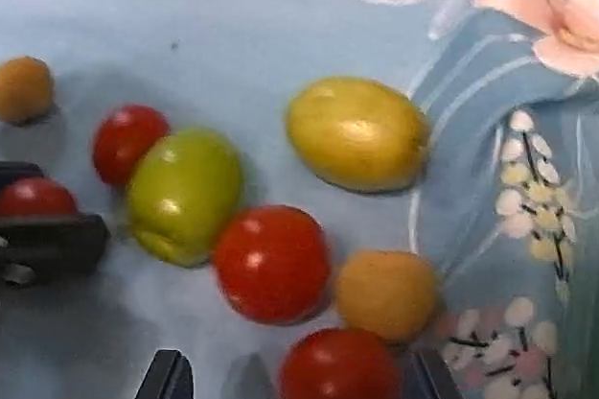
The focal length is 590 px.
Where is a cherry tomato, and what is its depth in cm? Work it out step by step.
Pixel: (271, 262)
Endpoints: (260, 206), (282, 323)
Size in pixels = sqrt((282 - 260)^2 + (323 - 206)^2) = 119 px
Real size ≈ 3.1 cm
Distance = focal length * real size / size in pixels = 590 * 3.1 / 119 = 15.4 cm
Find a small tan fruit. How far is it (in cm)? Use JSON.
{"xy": [21, 88], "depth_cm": 19.5}
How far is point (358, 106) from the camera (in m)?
0.171
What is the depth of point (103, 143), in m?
0.179
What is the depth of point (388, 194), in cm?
18.8
